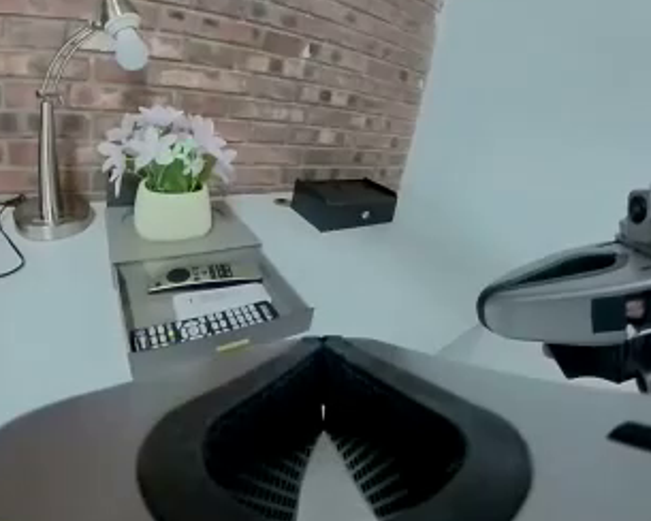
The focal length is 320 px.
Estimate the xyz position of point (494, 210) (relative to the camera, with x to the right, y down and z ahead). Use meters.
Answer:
(0.541, -0.143, 0.963)

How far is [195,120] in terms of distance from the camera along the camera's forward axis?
407mm

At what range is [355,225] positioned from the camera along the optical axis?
2.597 feet

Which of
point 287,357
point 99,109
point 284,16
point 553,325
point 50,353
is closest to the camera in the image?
point 287,357

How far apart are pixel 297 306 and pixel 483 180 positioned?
0.814 meters

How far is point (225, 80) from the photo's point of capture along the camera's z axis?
25.19 inches

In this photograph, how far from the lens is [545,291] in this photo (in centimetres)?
15.3

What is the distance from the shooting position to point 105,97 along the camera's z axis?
1.693 ft

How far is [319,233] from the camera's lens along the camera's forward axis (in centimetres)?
72.9

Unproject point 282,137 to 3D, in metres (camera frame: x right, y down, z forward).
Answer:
(-0.116, -0.328, 0.816)

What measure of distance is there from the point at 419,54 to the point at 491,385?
1170mm

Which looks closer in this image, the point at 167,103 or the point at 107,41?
the point at 107,41

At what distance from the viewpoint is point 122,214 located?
20.16 inches

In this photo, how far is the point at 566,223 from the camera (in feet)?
2.625

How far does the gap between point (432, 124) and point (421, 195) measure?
0.265m

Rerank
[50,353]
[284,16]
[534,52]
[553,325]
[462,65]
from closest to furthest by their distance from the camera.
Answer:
[553,325], [50,353], [284,16], [534,52], [462,65]

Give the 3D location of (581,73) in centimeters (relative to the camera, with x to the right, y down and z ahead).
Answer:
(71.5, -46.9, 64.9)

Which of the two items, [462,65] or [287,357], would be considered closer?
[287,357]

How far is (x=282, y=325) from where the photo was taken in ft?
1.395

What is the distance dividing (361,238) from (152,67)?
1.974 feet

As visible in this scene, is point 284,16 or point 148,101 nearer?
point 148,101

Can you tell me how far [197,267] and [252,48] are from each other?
528mm

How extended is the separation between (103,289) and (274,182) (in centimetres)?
56.0
